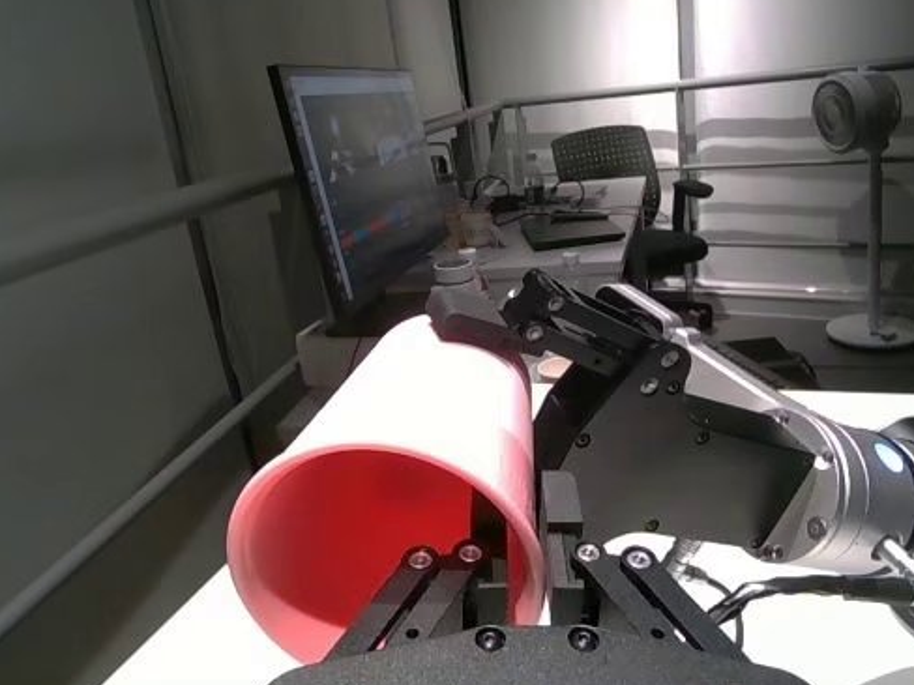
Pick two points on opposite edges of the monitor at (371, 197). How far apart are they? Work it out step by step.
Actual size ≈ 36.4 cm
Endpoints: (338, 70), (393, 280)
Apparent size = √((393 − 338)² + (280 − 70)²) = 217 px
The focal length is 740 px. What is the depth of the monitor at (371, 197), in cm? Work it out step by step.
Depth = focal length × actual size ÷ apparent size = 740 × 36.4 ÷ 217 = 124.1 cm
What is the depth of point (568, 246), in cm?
175.4
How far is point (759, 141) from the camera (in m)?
3.067
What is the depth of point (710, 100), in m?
3.076
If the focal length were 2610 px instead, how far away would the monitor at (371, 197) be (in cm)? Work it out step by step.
Depth = focal length × actual size ÷ apparent size = 2610 × 36.4 ÷ 217 = 437.8 cm
